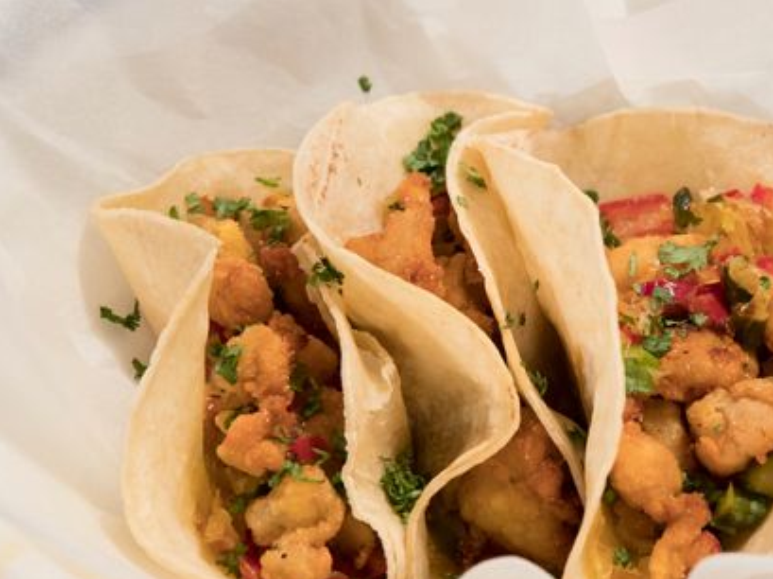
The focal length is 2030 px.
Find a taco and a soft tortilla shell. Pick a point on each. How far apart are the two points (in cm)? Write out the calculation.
Taco: at (462, 328), depth ≈ 42.8 cm
Soft tortilla shell: at (405, 311), depth ≈ 43.4 cm
Difference in the image plane ≈ 1.3 cm
Depth difference = 43.4 - 42.8 = 0.6 cm
Distance = √(difference in the image plane² + depth difference²) = √(1.3² + 0.6²) = 1.4 cm
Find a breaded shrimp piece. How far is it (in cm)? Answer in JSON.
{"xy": [522, 498], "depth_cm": 43.0}
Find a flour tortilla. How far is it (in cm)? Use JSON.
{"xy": [583, 280], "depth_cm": 43.4}
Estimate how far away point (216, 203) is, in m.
0.470
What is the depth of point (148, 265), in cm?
45.2
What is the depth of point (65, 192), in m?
0.471
